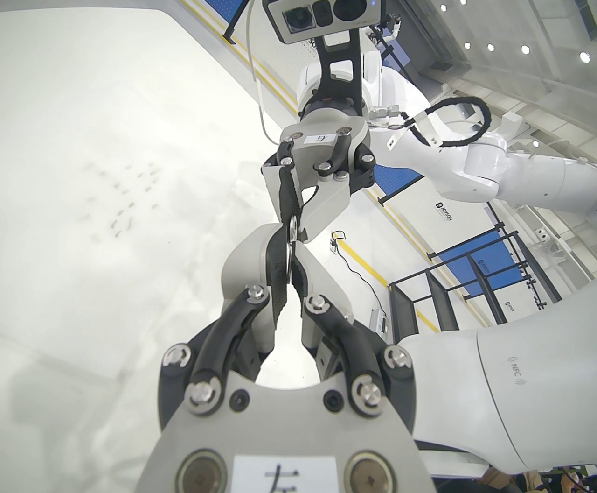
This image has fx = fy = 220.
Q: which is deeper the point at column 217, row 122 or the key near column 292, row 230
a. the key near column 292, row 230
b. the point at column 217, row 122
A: b.
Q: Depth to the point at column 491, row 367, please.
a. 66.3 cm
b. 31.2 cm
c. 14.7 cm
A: b.
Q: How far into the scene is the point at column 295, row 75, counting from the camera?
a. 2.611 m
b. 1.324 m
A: a.
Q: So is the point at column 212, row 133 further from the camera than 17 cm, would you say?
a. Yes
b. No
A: a.
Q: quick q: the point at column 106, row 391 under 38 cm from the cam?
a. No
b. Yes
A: b.
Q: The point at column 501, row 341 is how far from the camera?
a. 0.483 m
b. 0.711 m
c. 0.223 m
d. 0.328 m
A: d.
